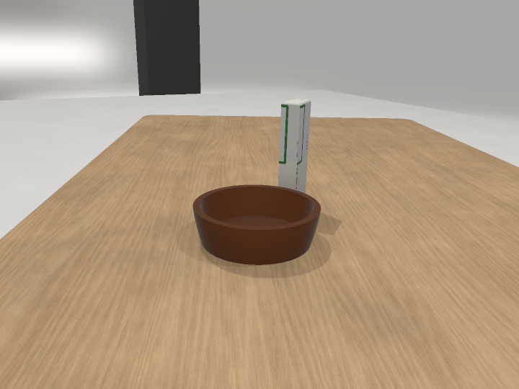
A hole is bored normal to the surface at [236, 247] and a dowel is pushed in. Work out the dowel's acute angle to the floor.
About 12°.
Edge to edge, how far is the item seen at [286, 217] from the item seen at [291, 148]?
About 0.6 cm.
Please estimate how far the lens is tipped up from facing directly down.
About 71°.
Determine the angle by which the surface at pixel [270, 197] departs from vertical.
About 9°.
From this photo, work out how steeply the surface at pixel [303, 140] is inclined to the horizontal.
About 90°.
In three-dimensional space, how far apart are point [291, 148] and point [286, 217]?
About 4.1 cm.
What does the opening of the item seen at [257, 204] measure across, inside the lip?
About 6.0 cm.
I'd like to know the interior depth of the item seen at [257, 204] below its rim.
About 1.7 cm.
